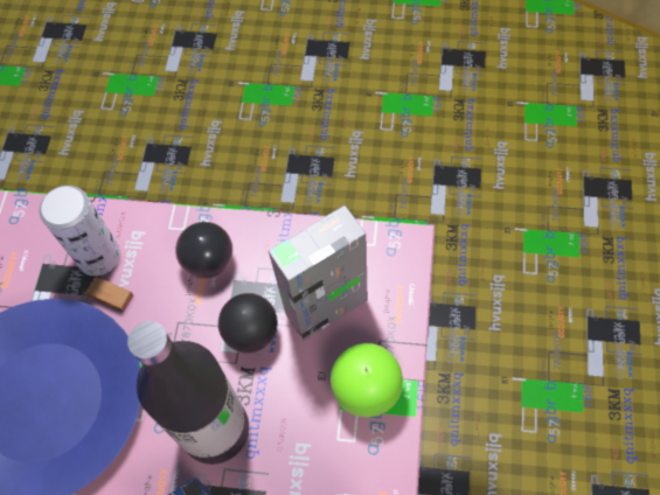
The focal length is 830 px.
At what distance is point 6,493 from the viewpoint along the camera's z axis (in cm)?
88.4

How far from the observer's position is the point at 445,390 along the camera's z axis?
1.608 meters

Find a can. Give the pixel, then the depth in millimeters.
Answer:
[80,230], 898 millimeters

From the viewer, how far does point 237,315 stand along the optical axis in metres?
0.901

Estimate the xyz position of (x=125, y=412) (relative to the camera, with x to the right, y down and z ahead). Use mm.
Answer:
(-222, 179, 914)

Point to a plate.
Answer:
(34, 404)

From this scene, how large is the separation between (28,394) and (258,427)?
261 millimetres

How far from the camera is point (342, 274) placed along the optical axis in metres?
0.860

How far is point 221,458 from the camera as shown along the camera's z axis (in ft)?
2.894

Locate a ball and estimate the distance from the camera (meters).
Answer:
(203,250), 0.939 meters

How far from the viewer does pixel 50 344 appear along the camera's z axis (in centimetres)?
96.4

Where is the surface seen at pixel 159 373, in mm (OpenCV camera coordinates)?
(-137, 100, 674)

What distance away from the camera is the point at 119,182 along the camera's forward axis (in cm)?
184.2

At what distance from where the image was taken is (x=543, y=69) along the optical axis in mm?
1917

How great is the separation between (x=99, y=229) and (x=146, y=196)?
90.8 cm
